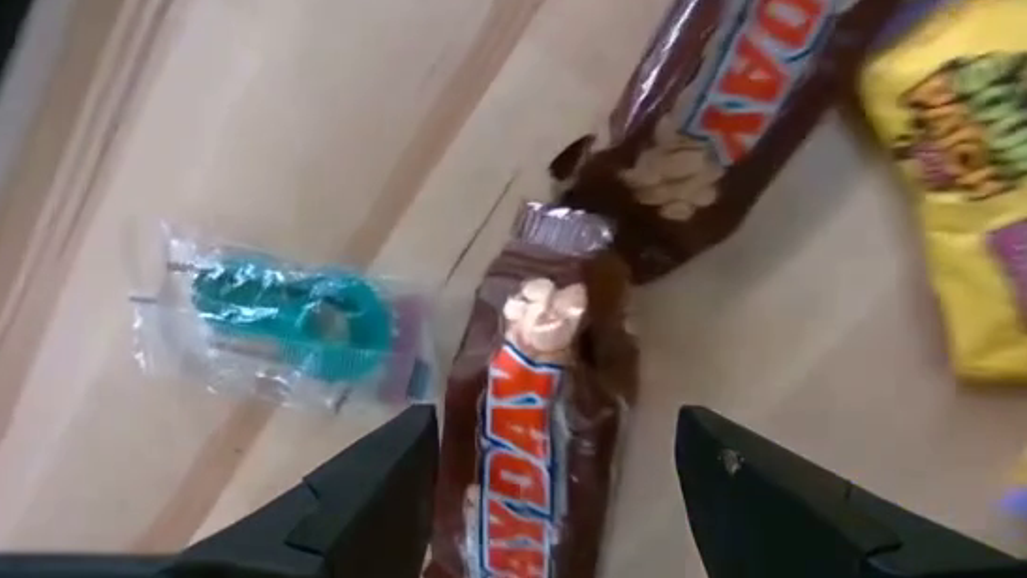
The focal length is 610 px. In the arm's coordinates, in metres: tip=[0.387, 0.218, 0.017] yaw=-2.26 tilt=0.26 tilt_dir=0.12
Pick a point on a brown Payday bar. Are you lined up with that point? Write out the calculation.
Brown Payday bar: pixel (534, 458)
Spot straight below the gripper: (565, 437)
Error right in the picture ~ -0.004 m
Error up in the picture ~ 0.000 m
Picture right, in the arm's axes = (cos(yaw), sin(yaw)) = (cos(-2.26), sin(-2.26)) = (-0.636, -0.772)
Picture up, in the arm's axes = (-sin(yaw), cos(yaw)) = (0.772, -0.636)
Move = error right * picture right + error up * picture up = -0.004 * (-0.636, -0.772) + 0.000 * (0.772, -0.636) = (0.003, 0.003) m
New position = tip + move = (0.387, 0.218) + (0.003, 0.003) = (0.390, 0.221) m
Distance to move = sqrt(0.003**2 + 0.003**2) = 0.004 m
Lined up (within 0.02 m)? 0.004 < 0.02, so yes
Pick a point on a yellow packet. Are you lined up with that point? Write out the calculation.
Yellow packet: pixel (1003, 177)
Spot straight below the gripper: (565, 437)
Error right in the picture ~ 0.067 m
Error up in the picture ~ 0.045 m
Picture right, in the arm's axes = (cos(yaw), sin(yaw)) = (cos(-2.26), sin(-2.26)) = (-0.636, -0.772)
Picture up, in the arm's axes = (-sin(yaw), cos(yaw)) = (0.772, -0.636)
Move = error right * picture right + error up * picture up = 0.067 * (-0.636, -0.772) + 0.045 * (0.772, -0.636) = (-0.008, -0.080) m
New position = tip + move = (0.387, 0.218) + (-0.008, -0.080) = (0.379, 0.138) m
Distance to move = sqrt((-0.008)**2 + (-0.080)**2) = 0.080 m
Lined up (within 0.02 m)? 0.080 >= 0.02, so no
